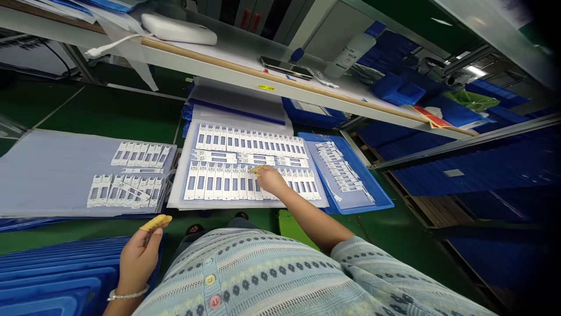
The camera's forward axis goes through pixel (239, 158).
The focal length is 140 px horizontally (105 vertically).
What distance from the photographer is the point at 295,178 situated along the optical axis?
0.502 meters

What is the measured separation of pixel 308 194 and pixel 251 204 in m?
0.220

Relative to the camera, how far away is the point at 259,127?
2.097ft

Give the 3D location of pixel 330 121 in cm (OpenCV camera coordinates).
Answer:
(82.3, -44.6, 124.2)

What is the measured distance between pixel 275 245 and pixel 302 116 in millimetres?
1222

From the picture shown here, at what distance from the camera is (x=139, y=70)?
324 millimetres

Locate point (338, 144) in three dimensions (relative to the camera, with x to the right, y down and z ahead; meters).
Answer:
(0.664, -0.123, 0.918)

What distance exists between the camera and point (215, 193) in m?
0.390

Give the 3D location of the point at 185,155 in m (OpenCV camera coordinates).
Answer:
(-0.169, -0.013, 0.430)

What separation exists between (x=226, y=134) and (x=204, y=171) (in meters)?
0.210

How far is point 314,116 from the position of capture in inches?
46.58

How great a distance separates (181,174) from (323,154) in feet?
2.667

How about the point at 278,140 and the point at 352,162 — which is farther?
the point at 352,162

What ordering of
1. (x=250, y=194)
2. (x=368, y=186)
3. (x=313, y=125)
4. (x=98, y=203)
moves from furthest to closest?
(x=313, y=125) → (x=368, y=186) → (x=98, y=203) → (x=250, y=194)

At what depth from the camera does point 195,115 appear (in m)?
0.565

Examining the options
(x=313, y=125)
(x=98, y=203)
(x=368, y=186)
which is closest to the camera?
(x=98, y=203)

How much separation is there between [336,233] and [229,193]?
0.892 ft

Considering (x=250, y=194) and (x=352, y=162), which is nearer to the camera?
(x=250, y=194)

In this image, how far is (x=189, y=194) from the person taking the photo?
36.8cm

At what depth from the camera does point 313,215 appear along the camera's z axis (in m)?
0.313

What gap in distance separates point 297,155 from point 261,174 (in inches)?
10.63

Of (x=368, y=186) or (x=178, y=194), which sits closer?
(x=178, y=194)

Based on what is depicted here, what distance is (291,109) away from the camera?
42.22 inches
